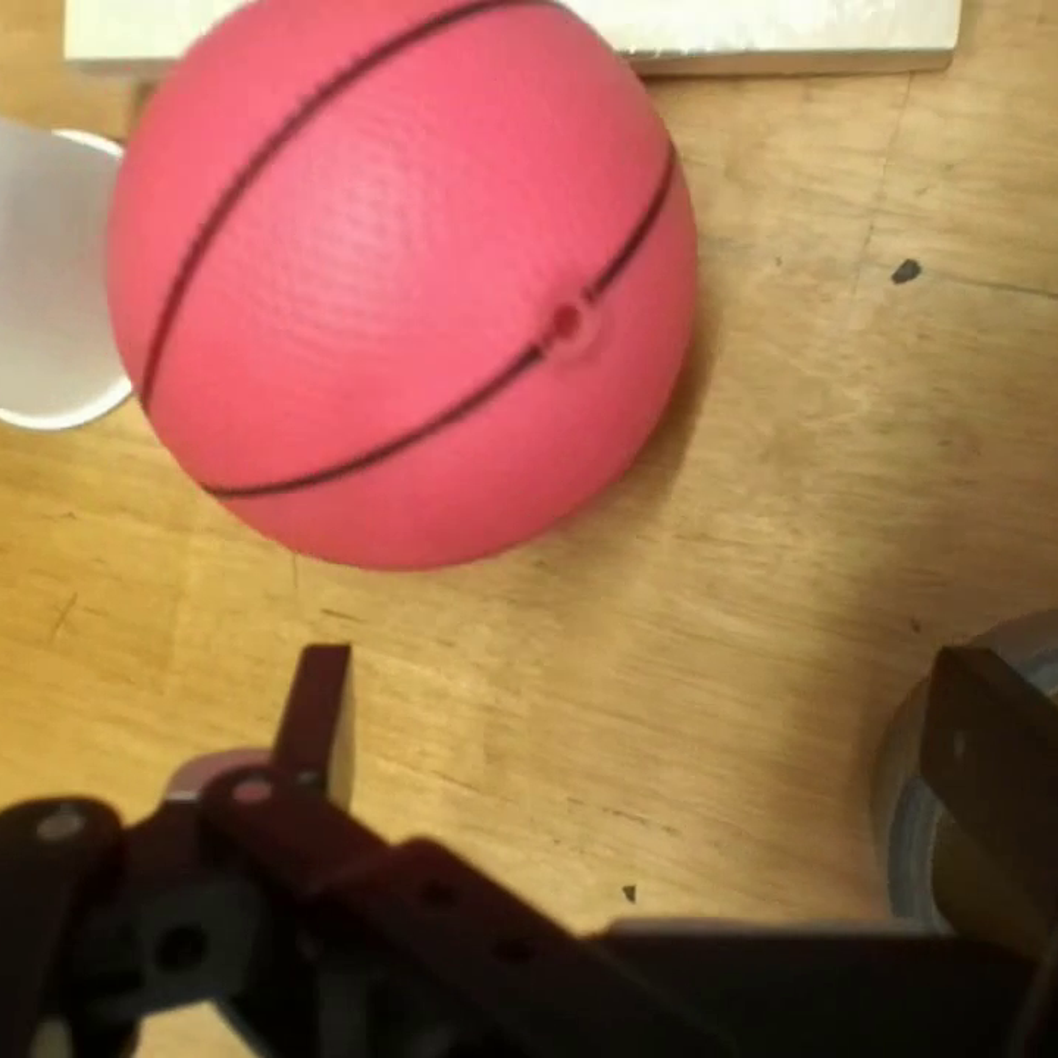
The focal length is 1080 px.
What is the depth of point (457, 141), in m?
0.172
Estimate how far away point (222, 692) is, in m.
0.308
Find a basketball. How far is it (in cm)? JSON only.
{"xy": [407, 232], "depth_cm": 17.2}
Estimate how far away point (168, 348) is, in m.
0.192
